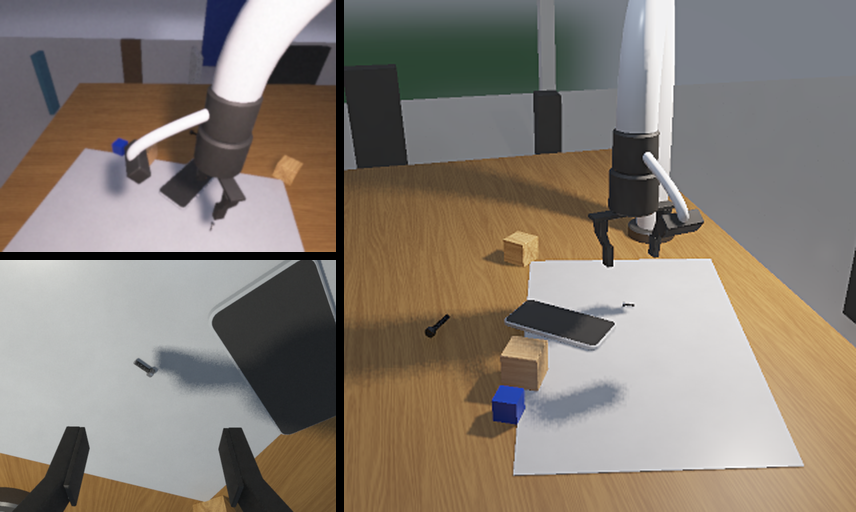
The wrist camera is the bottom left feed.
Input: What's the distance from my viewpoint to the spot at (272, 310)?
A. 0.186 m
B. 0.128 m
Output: A
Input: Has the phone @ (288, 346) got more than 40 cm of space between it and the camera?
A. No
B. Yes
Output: A
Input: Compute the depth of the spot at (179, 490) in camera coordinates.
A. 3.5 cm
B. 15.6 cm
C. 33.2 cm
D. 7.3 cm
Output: C
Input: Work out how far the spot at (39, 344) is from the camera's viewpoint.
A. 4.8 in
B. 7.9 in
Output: B
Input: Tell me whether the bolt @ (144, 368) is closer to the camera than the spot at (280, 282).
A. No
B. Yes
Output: A
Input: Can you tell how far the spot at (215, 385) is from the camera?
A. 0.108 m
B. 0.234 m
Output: B
